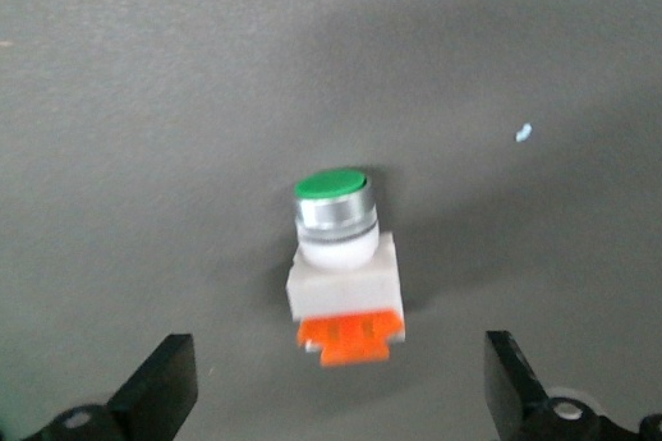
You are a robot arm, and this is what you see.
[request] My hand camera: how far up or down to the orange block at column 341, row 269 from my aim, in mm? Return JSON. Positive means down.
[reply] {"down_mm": -32}
